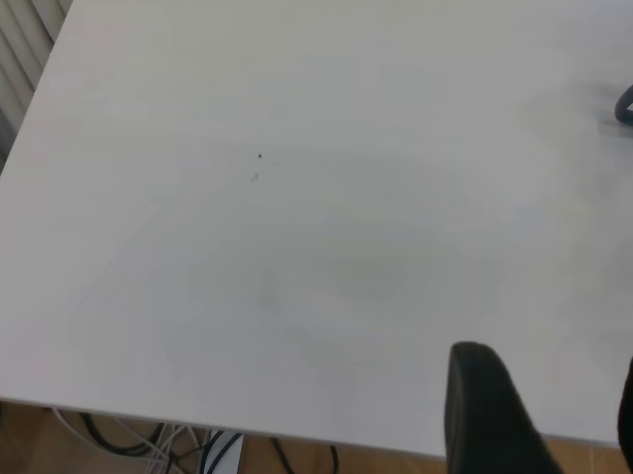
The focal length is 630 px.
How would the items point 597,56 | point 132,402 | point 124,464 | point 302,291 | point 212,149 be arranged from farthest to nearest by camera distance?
point 124,464 > point 597,56 > point 212,149 > point 302,291 > point 132,402

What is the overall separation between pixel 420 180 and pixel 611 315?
0.184 metres

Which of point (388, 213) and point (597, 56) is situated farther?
point (597, 56)

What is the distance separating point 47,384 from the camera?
0.466m

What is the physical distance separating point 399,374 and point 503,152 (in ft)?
0.732

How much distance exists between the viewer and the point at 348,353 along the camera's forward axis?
47.3 cm

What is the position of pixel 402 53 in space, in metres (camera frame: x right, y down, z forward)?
(0.083, -0.176, 0.608)

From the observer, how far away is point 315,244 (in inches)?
20.30

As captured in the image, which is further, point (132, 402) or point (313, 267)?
point (313, 267)

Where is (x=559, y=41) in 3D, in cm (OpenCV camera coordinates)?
(23.4, -18.8, 61.2)

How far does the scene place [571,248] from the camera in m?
0.512

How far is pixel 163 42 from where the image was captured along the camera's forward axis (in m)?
0.616

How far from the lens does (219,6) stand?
637mm

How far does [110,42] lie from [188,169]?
0.169 m

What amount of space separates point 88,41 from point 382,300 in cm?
38.3

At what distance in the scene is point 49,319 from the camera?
489 millimetres

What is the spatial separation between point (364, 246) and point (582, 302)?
17.3cm

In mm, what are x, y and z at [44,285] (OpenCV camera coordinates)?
(-214, 38, 502)

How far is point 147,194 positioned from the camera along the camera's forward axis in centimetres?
53.9

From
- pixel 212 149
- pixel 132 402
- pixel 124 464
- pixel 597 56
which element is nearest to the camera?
pixel 132 402

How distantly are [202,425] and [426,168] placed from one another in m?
0.281

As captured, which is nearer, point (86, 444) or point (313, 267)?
point (313, 267)

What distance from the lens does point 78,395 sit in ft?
1.517
